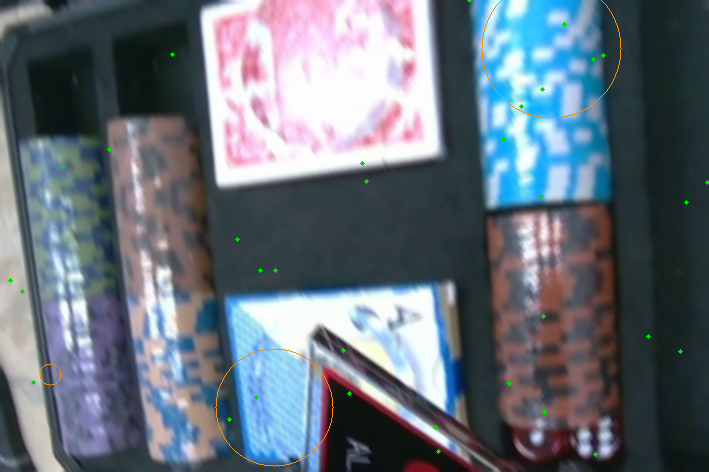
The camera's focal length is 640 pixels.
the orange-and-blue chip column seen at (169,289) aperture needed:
1.4in.
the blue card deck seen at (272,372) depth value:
9.3in.
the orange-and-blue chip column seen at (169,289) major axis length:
5.3in.
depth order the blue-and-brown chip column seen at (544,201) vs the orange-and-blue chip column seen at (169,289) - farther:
The orange-and-blue chip column.
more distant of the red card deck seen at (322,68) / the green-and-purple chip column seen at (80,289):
The green-and-purple chip column.
